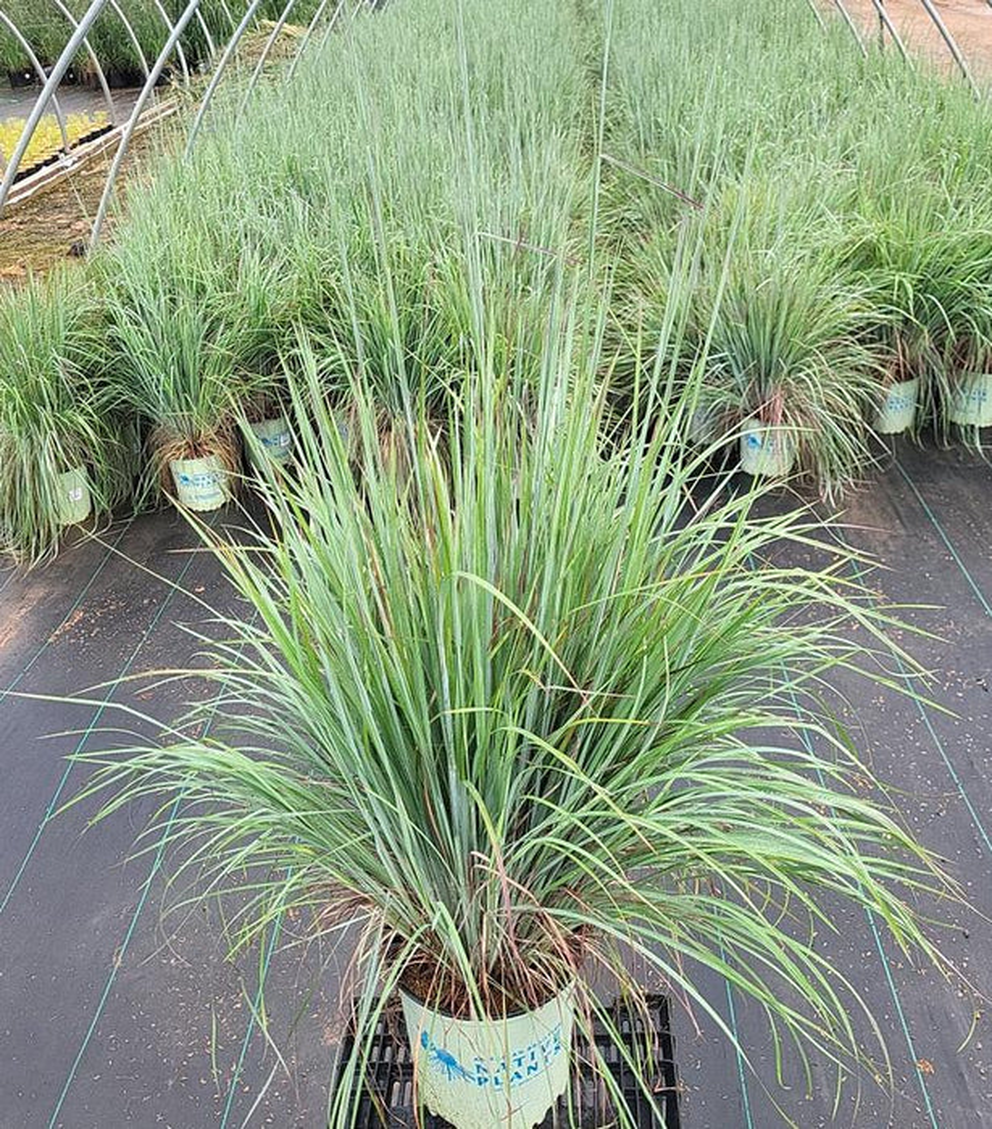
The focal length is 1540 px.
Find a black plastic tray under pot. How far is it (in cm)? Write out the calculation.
Position in the image: (584, 1083)
Opposite edges: (336, 1083), (675, 1070)
Size in pixels = √((675 − 336)² + (1083 − 1070)²) = 339 px
True size ≈ 44.3 cm
Depth = focal length × true size ÷ size in pixels = 1540 × 44.3 ÷ 339 = 201.2 cm
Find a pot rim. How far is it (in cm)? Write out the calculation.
Position in the image: (491, 1018)
Opposite edges: (400, 995), (570, 1000)
Size in pixels = √((570 − 400)² + (1000 − 995)²) = 170 px
True size ≈ 20.1 cm
Depth = focal length × true size ÷ size in pixels = 1540 × 20.1 ÷ 170 = 182.1 cm
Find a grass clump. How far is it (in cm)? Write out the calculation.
Position in the image: (531, 713)
Opposite edges: (221, 558), (931, 952)
Size in pixels = √((931 − 221)² + (952 − 558)²) = 812 px
True size ≈ 101.8 cm
Depth = focal length × true size ÷ size in pixels = 1540 × 101.8 ÷ 812 = 193.1 cm
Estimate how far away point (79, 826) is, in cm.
270.9
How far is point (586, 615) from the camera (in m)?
1.96
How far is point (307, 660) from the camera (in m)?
1.93
